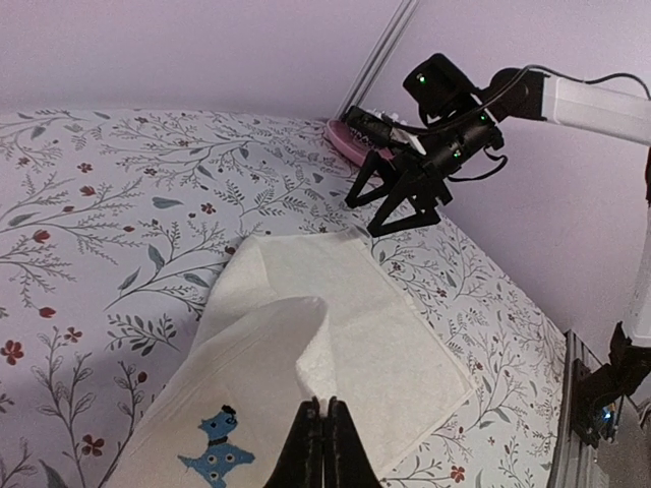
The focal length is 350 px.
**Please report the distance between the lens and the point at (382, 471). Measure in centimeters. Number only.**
21.6

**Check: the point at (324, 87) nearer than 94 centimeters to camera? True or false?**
True.

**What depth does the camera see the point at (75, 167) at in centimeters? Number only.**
28.9

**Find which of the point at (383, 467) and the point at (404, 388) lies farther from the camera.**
point at (404, 388)

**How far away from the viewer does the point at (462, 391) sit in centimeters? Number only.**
31.7

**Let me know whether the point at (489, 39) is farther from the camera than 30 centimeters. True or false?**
True.

